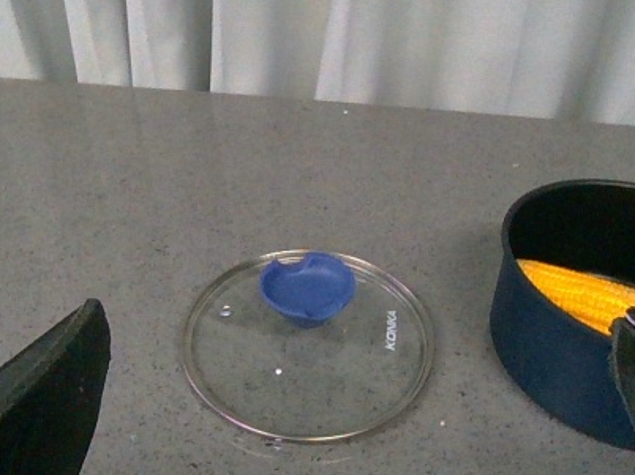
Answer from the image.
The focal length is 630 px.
Shift needed to aim at the lid at x=307, y=347, excluding any forward motion?
Answer: For the TCP to aim directly at the lid at x=307, y=347, the required in-plane correction is 0.1 inches to the left and 9.0 inches down.
Quick one: depth of the lid at x=307, y=347?
Answer: The depth of the lid at x=307, y=347 is 16.5 inches.
